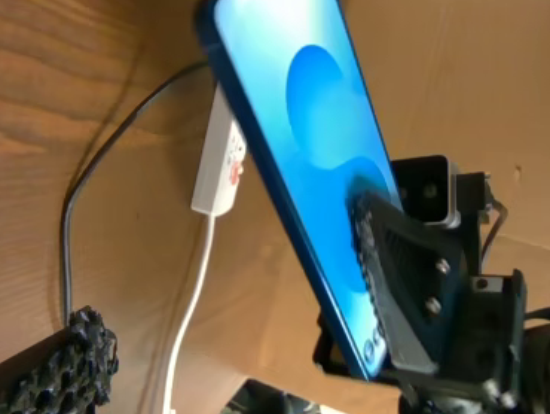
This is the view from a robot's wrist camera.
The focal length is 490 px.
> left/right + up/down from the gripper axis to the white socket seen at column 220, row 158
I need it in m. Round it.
To line the gripper up with the white socket seen at column 220, row 158 in its own frame, it should move 0.11 metres to the left and 0.11 metres down.
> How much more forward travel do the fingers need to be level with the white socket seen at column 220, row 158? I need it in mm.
It's 358 millimetres.
